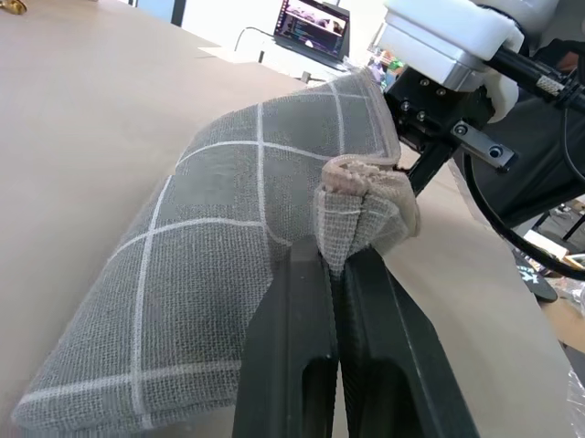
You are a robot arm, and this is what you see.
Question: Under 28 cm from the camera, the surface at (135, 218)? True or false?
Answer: true

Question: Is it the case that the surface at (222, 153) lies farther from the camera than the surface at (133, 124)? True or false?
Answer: false

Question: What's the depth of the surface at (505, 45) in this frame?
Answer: It's about 13.2 cm away.

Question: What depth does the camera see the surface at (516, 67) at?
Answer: 13.2 cm from the camera.

